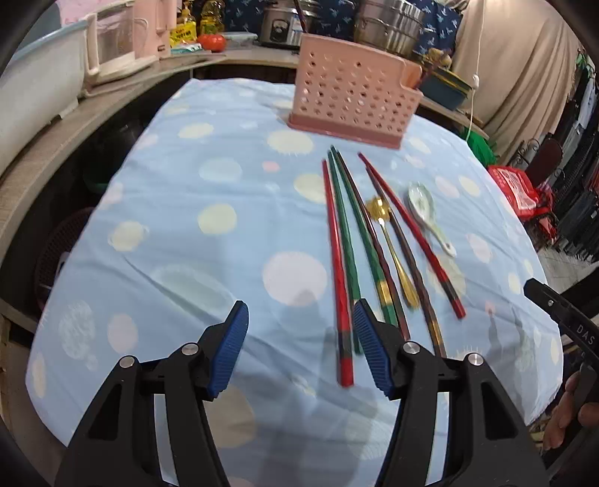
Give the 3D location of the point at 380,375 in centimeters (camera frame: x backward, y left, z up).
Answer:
(-7.0, -2.9, -4.8)

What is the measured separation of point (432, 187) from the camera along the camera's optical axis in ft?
0.928

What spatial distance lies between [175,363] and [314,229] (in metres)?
0.160

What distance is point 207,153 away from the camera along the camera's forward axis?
247mm

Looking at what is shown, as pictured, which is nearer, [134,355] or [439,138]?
[134,355]

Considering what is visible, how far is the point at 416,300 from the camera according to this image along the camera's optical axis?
0.171 m

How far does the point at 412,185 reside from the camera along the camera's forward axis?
0.256 metres

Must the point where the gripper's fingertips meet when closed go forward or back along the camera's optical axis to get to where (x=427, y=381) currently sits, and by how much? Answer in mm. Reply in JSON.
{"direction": "back", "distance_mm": 76}

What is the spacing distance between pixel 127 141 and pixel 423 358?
64.9 cm

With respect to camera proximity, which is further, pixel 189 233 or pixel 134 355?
pixel 189 233

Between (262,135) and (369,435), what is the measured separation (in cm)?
34.2

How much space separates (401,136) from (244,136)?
9.45 inches

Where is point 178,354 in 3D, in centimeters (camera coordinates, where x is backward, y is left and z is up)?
(-6.9, 4.5, -4.1)

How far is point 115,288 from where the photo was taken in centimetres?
13.7

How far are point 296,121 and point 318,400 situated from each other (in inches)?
13.15

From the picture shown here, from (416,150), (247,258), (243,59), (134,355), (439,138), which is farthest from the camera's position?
(243,59)

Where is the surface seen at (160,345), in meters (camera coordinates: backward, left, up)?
(-0.124, 0.094, -0.069)

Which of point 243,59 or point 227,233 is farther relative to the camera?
point 243,59

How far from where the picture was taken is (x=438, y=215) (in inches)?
9.81

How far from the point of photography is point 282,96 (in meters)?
0.394

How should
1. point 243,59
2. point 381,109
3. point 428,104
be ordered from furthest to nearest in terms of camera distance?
point 428,104, point 243,59, point 381,109

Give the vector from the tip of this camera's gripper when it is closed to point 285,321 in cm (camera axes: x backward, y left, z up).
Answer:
(-2.1, 1.0, -1.9)

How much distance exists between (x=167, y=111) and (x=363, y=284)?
42.0 centimetres

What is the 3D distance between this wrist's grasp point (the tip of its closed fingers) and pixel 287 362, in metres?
0.043

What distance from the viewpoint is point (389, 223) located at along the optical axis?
224 mm

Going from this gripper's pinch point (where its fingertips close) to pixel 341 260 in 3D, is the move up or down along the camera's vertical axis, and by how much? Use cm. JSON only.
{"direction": "up", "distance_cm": 2.0}

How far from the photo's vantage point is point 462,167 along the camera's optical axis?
0.359 metres
